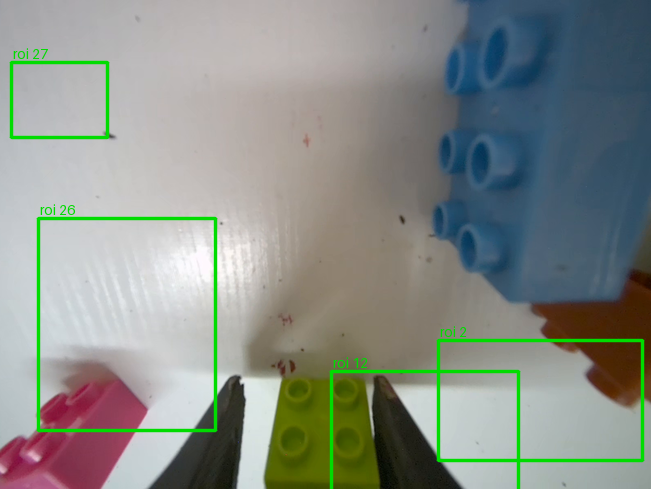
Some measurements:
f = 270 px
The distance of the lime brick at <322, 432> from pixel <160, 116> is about 0.092 meters.
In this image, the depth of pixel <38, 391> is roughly 0.101 meters.
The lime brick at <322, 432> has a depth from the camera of 0.078 meters.
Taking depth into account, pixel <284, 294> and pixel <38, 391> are 0.109 meters apart.
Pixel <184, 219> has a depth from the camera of 0.079 meters.
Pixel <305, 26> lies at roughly 0.064 meters from the camera.
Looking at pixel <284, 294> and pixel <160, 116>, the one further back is pixel <284, 294>.
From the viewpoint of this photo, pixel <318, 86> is 0.069 meters away.
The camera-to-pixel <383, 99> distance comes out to 0.071 meters.
